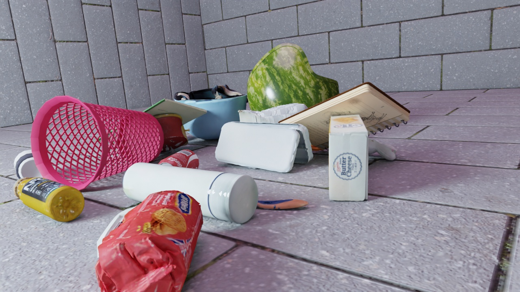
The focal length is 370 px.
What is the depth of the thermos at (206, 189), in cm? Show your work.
Edge pixels: (122, 179), (256, 202)
True size across the line of sight ≈ 20.4 cm
Size in pixels = sqrt((256 - 122)^2 + (202 - 179)^2) = 136 px
Distance = focal length * true size / size in pixels = 370 * 20.4 / 136 = 55.5 cm
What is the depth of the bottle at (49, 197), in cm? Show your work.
Edge pixels: (14, 186), (83, 209)
True size across the line of sight ≈ 11.9 cm
Size in pixels = sqrt((83 - 14)^2 + (209 - 186)^2) = 73 px
Distance = focal length * true size / size in pixels = 370 * 11.9 / 73 = 60.3 cm
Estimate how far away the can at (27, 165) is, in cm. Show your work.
Edge pixels: (23, 151), (34, 177)
True size across the line of sight ≈ 6.4 cm
Size in pixels = sqrt((34 - 23)^2 + (177 - 151)^2) = 28 px
Distance = focal length * true size / size in pixels = 370 * 6.4 / 28 = 84.6 cm
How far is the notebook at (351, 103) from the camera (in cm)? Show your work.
Edge pixels: (279, 122), (409, 111)
True size across the line of sight ≈ 27.1 cm
Size in pixels = sqrt((409 - 279)^2 + (122 - 111)^2) = 130 px
Distance = focal length * true size / size in pixels = 370 * 27.1 / 130 = 77.1 cm
